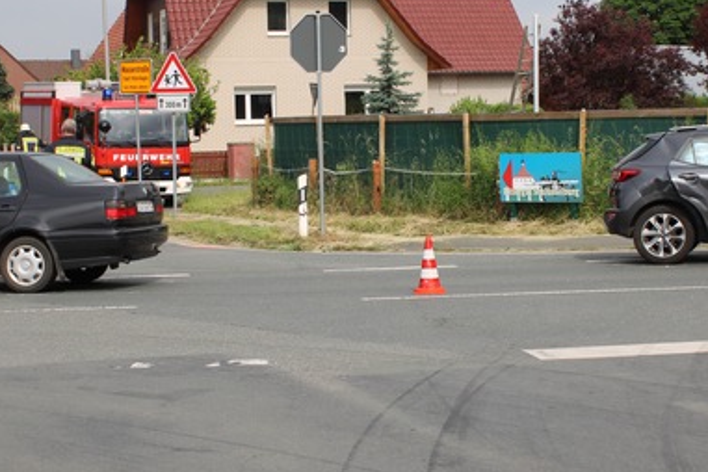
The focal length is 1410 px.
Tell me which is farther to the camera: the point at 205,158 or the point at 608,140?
the point at 205,158

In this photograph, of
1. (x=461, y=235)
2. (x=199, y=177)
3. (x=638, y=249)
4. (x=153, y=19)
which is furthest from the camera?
(x=153, y=19)

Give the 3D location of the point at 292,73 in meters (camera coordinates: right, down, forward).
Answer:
(-2.28, -6.04, 52.42)

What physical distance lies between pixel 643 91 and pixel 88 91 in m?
20.0

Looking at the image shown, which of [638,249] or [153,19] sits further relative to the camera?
[153,19]

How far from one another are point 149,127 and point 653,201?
57.3 feet

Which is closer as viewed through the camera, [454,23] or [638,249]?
[638,249]

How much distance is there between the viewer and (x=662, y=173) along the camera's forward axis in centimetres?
1666

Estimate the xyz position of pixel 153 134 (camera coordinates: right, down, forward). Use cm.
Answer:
(-454, -229, 3196)

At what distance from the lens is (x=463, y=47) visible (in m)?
60.7

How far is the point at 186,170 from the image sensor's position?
106ft

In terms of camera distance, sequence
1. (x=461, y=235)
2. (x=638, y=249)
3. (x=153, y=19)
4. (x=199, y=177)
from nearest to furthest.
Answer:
(x=638, y=249), (x=461, y=235), (x=199, y=177), (x=153, y=19)

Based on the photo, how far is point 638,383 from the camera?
9033 millimetres

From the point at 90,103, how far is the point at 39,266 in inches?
823

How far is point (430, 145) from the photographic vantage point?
80.1ft

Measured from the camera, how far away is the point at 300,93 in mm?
52748

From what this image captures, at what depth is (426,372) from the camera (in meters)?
9.52

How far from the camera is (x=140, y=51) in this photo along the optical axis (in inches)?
1953

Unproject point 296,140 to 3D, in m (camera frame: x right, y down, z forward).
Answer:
(-1.11, -1.84, 27.21)

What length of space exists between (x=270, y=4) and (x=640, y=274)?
125 feet

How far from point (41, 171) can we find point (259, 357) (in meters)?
5.54

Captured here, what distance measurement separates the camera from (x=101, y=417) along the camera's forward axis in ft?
26.8

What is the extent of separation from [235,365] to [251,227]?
44.8 feet
